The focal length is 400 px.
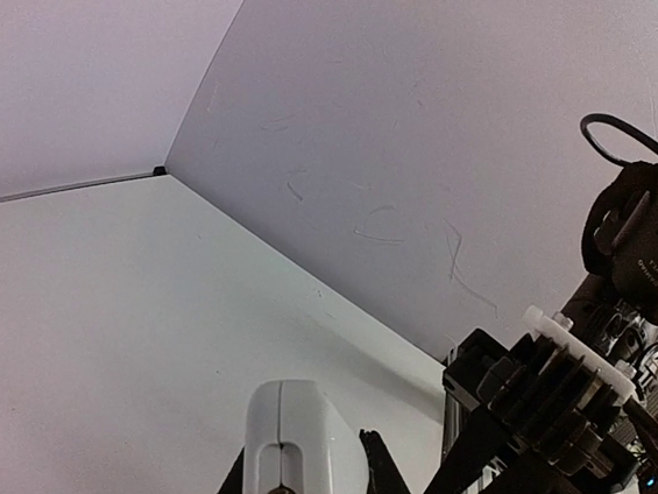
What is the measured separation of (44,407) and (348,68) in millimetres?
699

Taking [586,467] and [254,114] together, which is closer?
[586,467]

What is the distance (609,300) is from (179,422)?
36.4 centimetres

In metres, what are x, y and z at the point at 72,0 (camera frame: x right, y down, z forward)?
(-0.339, -0.333, 0.381)

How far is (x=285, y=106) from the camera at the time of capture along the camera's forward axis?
738mm

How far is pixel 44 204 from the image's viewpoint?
488mm

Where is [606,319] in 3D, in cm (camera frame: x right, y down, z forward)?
(13.9, 3.6, 16.3)

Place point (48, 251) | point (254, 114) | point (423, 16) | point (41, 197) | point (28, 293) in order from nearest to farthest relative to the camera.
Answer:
point (28, 293)
point (48, 251)
point (41, 197)
point (423, 16)
point (254, 114)

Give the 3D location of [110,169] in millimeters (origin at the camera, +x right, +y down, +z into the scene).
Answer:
(-426, -152, 682)

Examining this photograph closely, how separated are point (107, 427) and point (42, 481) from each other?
8.5 centimetres

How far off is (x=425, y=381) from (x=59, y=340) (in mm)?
558

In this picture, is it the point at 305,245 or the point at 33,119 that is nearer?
the point at 33,119

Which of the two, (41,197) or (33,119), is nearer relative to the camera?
(33,119)

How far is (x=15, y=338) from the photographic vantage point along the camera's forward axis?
0.30 metres

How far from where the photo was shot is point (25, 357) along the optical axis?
11.35 inches

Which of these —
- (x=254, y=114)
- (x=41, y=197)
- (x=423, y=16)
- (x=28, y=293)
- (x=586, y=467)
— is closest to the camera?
(x=586, y=467)

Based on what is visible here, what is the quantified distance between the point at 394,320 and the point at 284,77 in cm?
52.6

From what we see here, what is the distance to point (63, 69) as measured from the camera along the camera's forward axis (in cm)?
44.4

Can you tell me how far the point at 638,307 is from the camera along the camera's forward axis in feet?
0.46

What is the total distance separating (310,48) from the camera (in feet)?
2.29

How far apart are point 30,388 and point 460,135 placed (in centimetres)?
72.2

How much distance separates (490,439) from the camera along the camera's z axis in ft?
0.46

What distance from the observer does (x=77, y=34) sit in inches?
16.82
